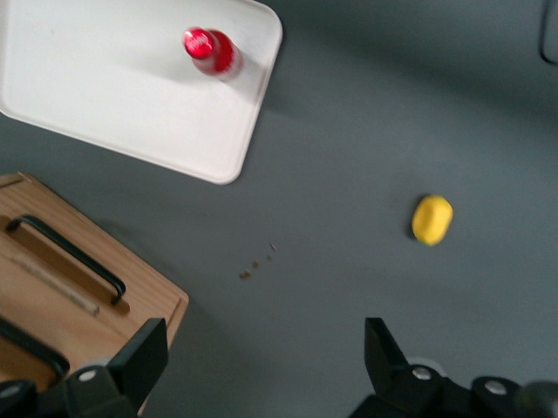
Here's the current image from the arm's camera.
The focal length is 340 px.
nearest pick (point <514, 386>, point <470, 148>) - Point <514, 386>.
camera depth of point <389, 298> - 63.2 centimetres.
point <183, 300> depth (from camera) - 59.0 centimetres.
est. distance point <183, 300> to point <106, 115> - 33.0 centimetres.
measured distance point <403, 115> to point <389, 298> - 33.3 centimetres.
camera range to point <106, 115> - 51.1 centimetres.
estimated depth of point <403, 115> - 52.9 centimetres.
